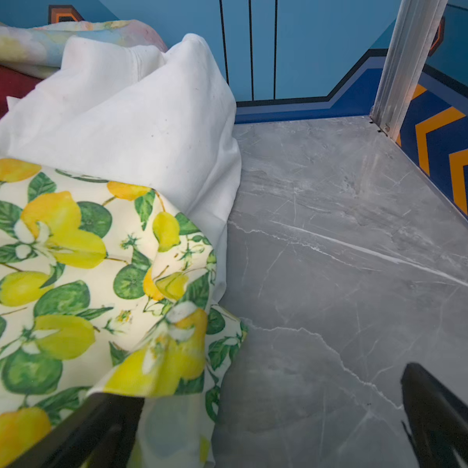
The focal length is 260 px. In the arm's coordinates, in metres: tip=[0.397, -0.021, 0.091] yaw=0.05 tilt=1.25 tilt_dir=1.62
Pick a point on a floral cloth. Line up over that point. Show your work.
Floral cloth: pixel (61, 270)
Going straight down, the gripper lands at: (268, 424)
Gap right in the picture ≈ -0.105 m
Gap up in the picture ≈ 0.048 m
Picture right, in the arm's axes = (cos(yaw), sin(yaw)) = (cos(0.05), sin(0.05)) = (0.999, 0.050)
Picture up, in the arm's axes = (-sin(yaw), cos(yaw)) = (-0.050, 0.999)
Move = gap right * picture right + gap up * picture up = -0.105 * (0.999, 0.050) + 0.048 * (-0.050, 0.999) = (-0.107, 0.043) m
Goal = tip + move = (0.397, -0.021) + (-0.107, 0.043) = (0.290, 0.022) m
Distance to move = sqrt((-0.107)^2 + 0.043^2) = 0.115 m
Lined up already (within 0.02 m)? 0.115 >= 0.02, so no
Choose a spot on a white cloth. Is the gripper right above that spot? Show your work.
White cloth: pixel (128, 117)
Going straight down, the gripper lands at: (268, 424)
Gap right in the picture ≈ -0.091 m
Gap up in the picture ≈ 0.137 m
Picture right, in the arm's axes = (cos(yaw), sin(yaw)) = (cos(0.05), sin(0.05)) = (0.999, 0.050)
Picture up, in the arm's axes = (-sin(yaw), cos(yaw)) = (-0.050, 0.999)
Move = gap right * picture right + gap up * picture up = -0.091 * (0.999, 0.050) + 0.137 * (-0.050, 0.999) = (-0.098, 0.132) m
Goal = tip + move = (0.397, -0.021) + (-0.098, 0.132) = (0.299, 0.111) m
Distance to move = sqrt((-0.098)^2 + 0.132^2) = 0.164 m
Lined up (within 0.02 m)? 0.164 >= 0.02, so no
